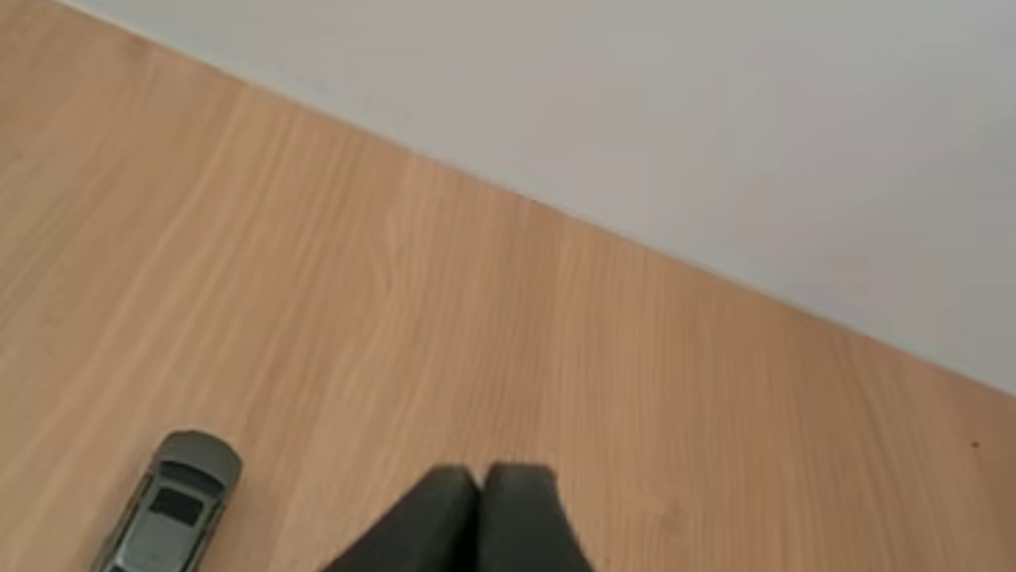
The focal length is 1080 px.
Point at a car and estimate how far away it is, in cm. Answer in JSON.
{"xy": [148, 562], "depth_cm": 29.5}
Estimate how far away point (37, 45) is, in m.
0.455
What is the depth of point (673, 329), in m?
0.512
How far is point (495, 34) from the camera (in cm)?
48.6
